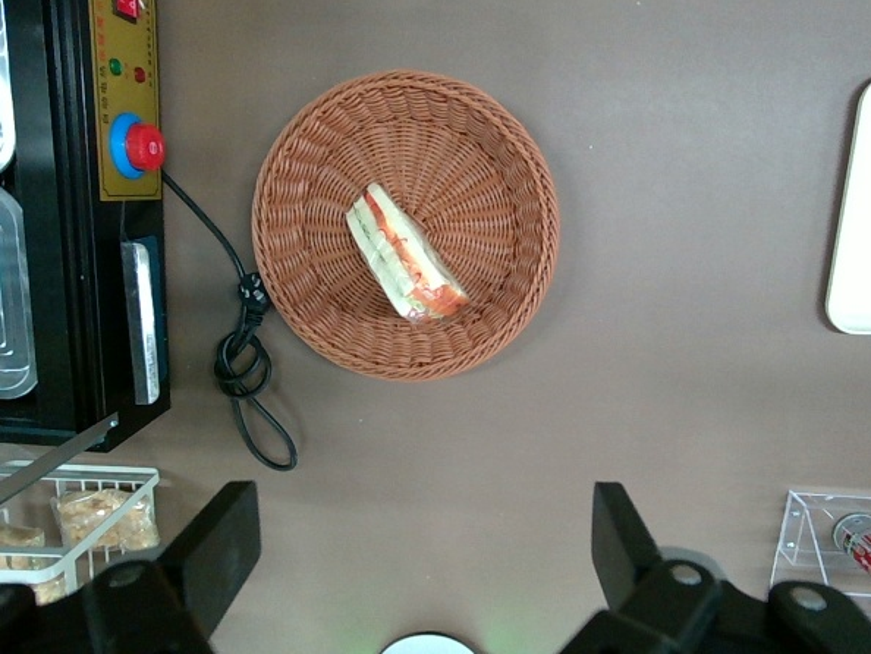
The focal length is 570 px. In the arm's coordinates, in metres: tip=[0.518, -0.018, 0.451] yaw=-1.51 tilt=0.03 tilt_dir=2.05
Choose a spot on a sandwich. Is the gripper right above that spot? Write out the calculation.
Sandwich: at (403, 252)
Spot straight below the gripper: (467, 295)
Error right in the picture ~ -0.055 m
Error up in the picture ~ 0.041 m
Picture right, in the arm's axes = (cos(yaw), sin(yaw)) = (cos(-1.51), sin(-1.51)) = (0.061, -0.998)
Picture up, in the arm's axes = (-sin(yaw), cos(yaw)) = (0.998, 0.061)
Move = error right * picture right + error up * picture up = -0.055 * (0.061, -0.998) + 0.041 * (0.998, 0.061) = (0.038, 0.057) m
Target = tip + move = (0.518, -0.018) + (0.038, 0.057) = (0.556, 0.039) m
Distance to move = sqrt(0.038**2 + 0.057**2) = 0.069 m
Lined up (within 0.02 m)? 0.069 >= 0.02, so no
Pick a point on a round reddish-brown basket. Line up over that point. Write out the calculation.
Round reddish-brown basket: at (483, 140)
Spot straight below the gripper: (467, 295)
Error right in the picture ~ 0.016 m
Error up in the picture ~ 0.145 m
Picture right, in the arm's axes = (cos(yaw), sin(yaw)) = (cos(-1.51), sin(-1.51)) = (0.061, -0.998)
Picture up, in the arm's axes = (-sin(yaw), cos(yaw)) = (0.998, 0.061)
Move = error right * picture right + error up * picture up = 0.016 * (0.061, -0.998) + 0.145 * (0.998, 0.061) = (0.146, -0.007) m
Target = tip + move = (0.518, -0.018) + (0.146, -0.007) = (0.664, -0.025) m
Distance to move = sqrt(0.146**2 + (-0.007)**2) = 0.146 m
Already lined up (within 0.02 m)? 0.146 >= 0.02, so no
